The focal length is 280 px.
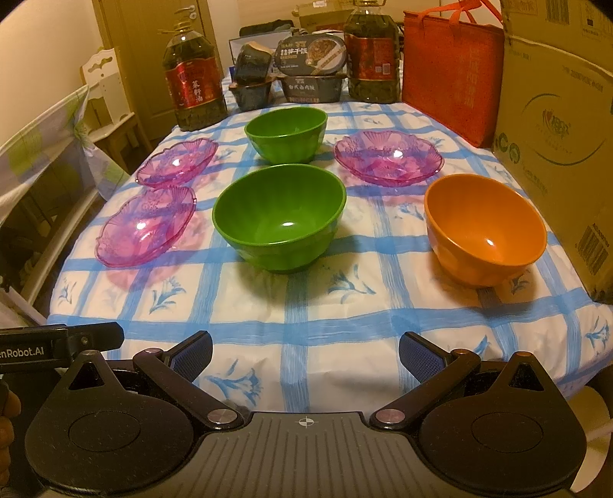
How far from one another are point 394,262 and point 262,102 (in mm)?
668

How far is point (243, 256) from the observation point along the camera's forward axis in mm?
303

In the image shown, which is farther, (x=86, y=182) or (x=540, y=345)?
(x=86, y=182)

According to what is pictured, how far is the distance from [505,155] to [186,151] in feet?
2.217

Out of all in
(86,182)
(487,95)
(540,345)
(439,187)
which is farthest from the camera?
(86,182)

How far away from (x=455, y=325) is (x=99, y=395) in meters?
0.292

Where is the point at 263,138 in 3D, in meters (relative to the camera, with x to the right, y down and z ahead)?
(-0.068, -0.203, 0.424)

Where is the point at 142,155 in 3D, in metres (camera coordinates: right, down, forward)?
(-1.252, -0.845, 1.831)

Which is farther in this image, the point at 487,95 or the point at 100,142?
the point at 100,142

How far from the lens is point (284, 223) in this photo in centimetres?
37.1

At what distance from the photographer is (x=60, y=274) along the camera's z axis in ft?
1.249

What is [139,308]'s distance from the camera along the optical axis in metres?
0.323

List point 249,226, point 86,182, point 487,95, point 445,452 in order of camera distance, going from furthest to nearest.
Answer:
point 86,182 → point 487,95 → point 249,226 → point 445,452

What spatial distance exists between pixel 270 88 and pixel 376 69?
31.1 cm

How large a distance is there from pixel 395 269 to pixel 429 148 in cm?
26.4

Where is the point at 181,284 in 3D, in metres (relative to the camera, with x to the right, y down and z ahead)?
(-0.158, 0.024, 0.342)

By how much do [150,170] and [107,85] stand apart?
137.9 centimetres

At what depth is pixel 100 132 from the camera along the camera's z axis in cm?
129.4

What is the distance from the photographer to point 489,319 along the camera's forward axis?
256 mm

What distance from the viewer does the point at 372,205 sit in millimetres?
399

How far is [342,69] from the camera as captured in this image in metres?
0.640

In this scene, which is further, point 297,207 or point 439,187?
point 297,207

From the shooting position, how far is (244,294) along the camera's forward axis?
32.2cm
